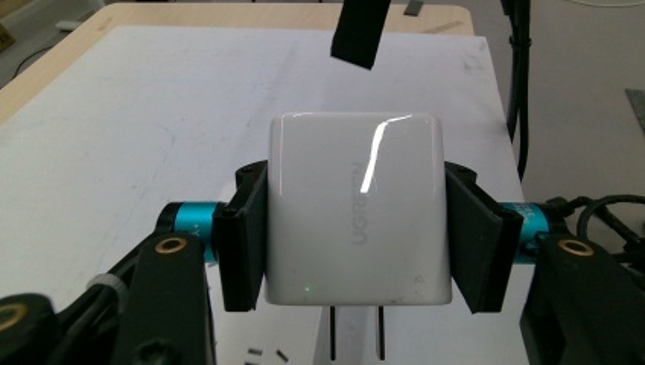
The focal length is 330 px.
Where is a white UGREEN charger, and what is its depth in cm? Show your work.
Pixel: (356, 253)
Edges: (270, 209), (444, 209)
Apparent size = 444 - 270 = 174 px
Actual size: about 4.3 cm
Depth = focal length * actual size / apparent size = 330 * 4.3 / 174 = 8.2 cm
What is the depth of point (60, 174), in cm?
29.3
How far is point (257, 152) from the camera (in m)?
0.29
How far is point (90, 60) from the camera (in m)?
0.41
